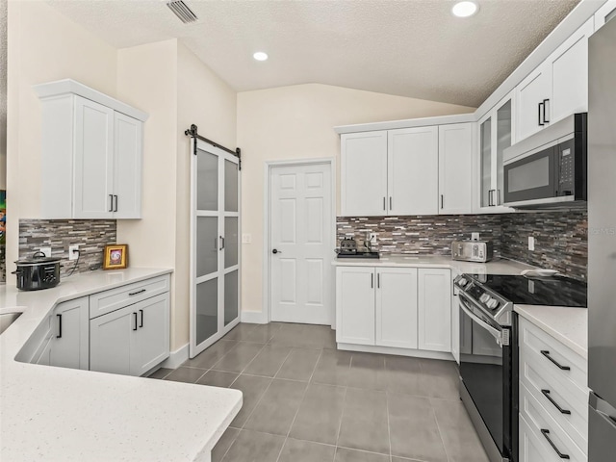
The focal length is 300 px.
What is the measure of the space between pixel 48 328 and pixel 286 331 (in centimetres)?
251

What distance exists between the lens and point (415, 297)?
302 centimetres

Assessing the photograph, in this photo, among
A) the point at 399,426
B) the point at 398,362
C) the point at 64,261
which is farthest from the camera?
the point at 398,362

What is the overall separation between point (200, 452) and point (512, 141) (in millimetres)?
2759

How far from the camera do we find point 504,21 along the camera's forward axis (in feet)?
6.84

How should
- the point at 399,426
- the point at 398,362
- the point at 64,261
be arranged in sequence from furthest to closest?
the point at 398,362 → the point at 64,261 → the point at 399,426

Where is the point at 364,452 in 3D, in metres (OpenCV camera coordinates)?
(0.33, 1.31, 1.80)

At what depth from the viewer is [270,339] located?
11.7ft

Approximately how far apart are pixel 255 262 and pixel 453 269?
8.08ft

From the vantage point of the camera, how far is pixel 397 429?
1996 mm

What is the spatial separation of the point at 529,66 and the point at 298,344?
3177 millimetres

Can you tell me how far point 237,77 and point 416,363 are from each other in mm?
3814

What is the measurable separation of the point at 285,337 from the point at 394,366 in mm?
1306

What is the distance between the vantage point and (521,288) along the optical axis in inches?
71.9

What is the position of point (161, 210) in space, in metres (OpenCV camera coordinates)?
(-1.40, -0.20, 2.89)

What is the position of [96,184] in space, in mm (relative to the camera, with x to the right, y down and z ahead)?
(-1723, -381, 2479)

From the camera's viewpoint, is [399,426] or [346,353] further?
[346,353]

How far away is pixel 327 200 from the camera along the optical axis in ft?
13.2

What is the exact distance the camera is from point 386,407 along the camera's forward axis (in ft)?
7.34

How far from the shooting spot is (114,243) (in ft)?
9.82

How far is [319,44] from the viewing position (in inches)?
114

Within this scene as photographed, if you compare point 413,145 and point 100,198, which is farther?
point 413,145

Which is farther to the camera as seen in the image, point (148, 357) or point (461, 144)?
point (461, 144)
